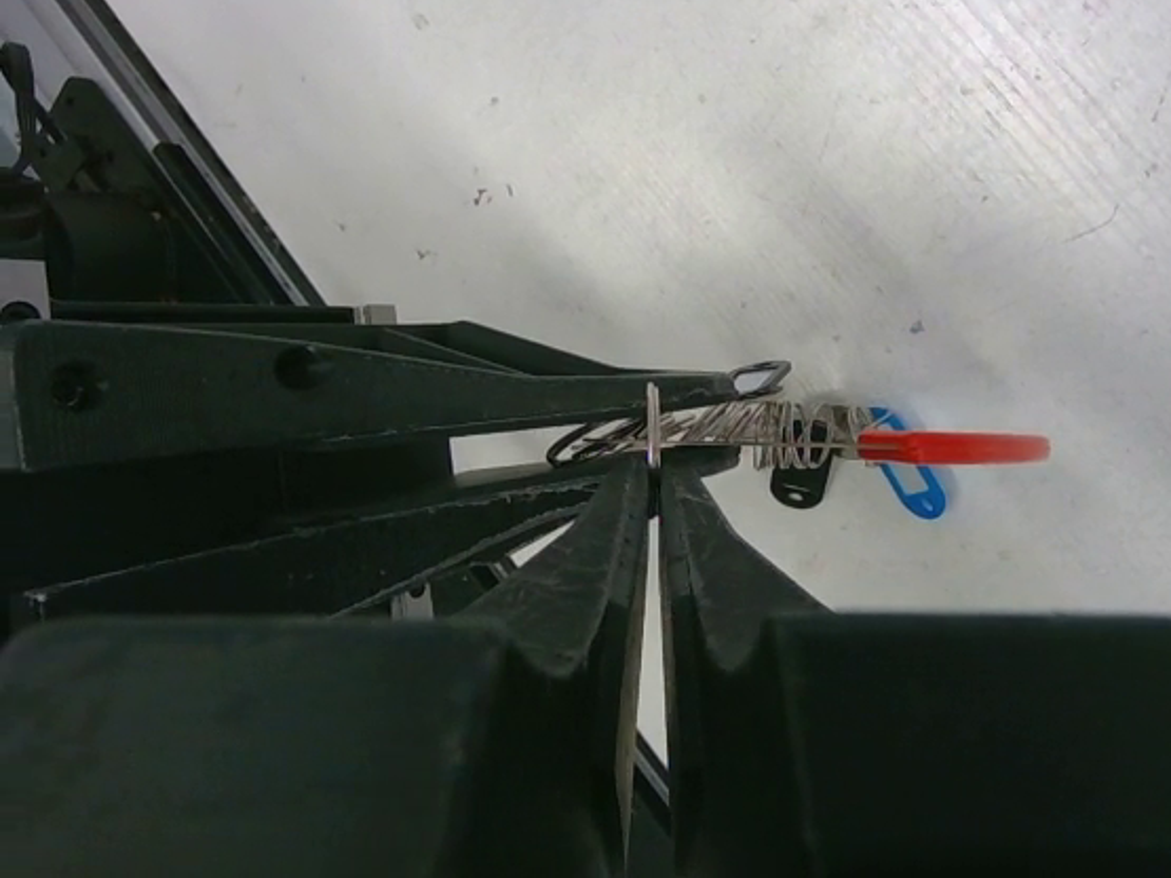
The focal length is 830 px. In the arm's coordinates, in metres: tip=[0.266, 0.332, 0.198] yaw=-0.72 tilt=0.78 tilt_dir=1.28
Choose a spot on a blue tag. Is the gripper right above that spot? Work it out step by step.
Blue tag: pixel (925, 503)
Spot straight below the gripper: (728, 425)
Error right in the image ≈ 0.033 m
Error up in the image ≈ -0.063 m
Image right, in the arm's axes = (cos(yaw), sin(yaw)) = (cos(-0.72), sin(-0.72)) = (0.752, -0.659)
Image up, in the arm's axes = (-sin(yaw), cos(yaw)) = (0.659, 0.752)
Move = error right * image right + error up * image up = 0.033 * (0.752, -0.659) + (-0.063) * (0.659, 0.752) = (-0.017, -0.069) m
Target = tip + move = (0.266, 0.332) + (-0.017, -0.069) = (0.249, 0.263) m
Length of the move = sqrt((-0.017)^2 + (-0.069)^2) = 0.071 m
Lined up (within 0.02 m)? 0.071 >= 0.02, so no
